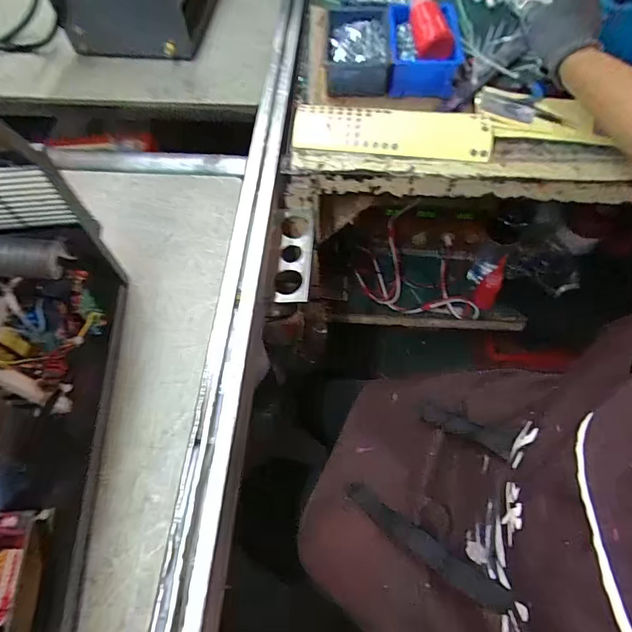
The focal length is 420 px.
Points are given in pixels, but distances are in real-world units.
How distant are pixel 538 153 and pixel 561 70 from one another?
0.328 feet

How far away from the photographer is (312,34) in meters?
0.696

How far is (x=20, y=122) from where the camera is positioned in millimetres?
723

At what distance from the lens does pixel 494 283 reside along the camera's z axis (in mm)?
869

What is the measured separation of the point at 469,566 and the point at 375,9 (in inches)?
29.97

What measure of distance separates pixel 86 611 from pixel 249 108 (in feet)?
2.143

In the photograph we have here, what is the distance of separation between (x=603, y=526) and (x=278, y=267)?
0.435 m

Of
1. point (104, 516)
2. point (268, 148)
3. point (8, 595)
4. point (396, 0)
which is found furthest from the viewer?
point (396, 0)

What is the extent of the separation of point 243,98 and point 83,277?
1.239 ft

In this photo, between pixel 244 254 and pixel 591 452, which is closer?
pixel 591 452

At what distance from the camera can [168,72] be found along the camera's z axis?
0.665 metres

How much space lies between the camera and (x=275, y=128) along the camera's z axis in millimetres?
604

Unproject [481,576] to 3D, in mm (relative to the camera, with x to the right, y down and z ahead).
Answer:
(145, 229, 365)

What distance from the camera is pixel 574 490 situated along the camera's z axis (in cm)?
22.1

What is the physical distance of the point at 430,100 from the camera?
598mm

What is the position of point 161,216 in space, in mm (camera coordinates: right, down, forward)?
(-198, -128, 536)

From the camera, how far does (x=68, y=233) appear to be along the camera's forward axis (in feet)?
1.405

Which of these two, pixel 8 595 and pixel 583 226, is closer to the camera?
pixel 8 595

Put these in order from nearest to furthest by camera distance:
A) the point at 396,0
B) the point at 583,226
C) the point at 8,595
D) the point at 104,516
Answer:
the point at 8,595 → the point at 104,516 → the point at 396,0 → the point at 583,226

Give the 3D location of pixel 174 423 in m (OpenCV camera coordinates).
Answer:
(-0.141, 0.107, 0.416)

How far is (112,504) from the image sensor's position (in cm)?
38.0

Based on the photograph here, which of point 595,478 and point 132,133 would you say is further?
point 132,133

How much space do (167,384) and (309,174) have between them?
0.314 metres
